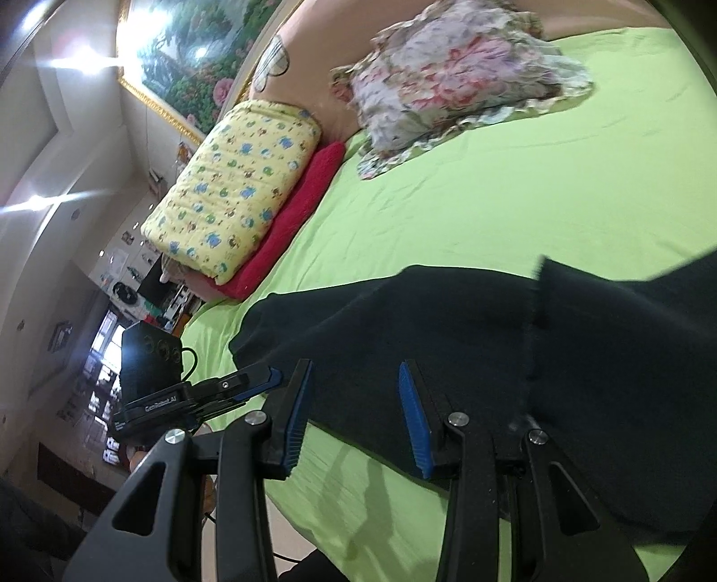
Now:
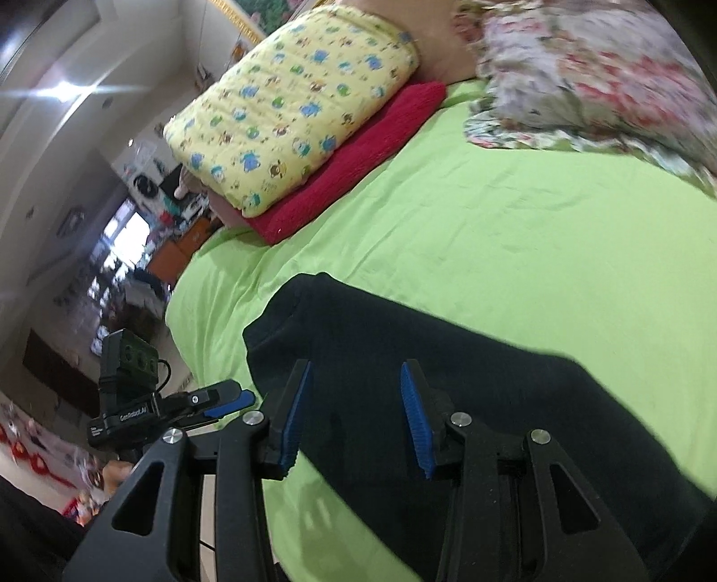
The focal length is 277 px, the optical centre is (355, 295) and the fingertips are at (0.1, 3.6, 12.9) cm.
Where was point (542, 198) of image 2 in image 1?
[400, 193]
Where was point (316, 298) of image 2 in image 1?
[271, 309]
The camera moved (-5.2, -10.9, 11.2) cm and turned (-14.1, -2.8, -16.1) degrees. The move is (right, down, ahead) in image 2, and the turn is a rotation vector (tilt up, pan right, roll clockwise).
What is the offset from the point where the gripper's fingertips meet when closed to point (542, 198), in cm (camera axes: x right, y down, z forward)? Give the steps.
In image 1: (400, 193)
Lens distortion: too large to triangulate
Depth ≈ 21.4 cm
Right of the camera ≈ 18.3 cm
Down from the camera ≈ -9.5 cm
Offset = (right, down, depth) - fingertips = (18.3, -9.5, 21.4) - (0.1, 3.6, 12.9) = (18.2, -13.1, 8.5) cm
Between the fingers? no
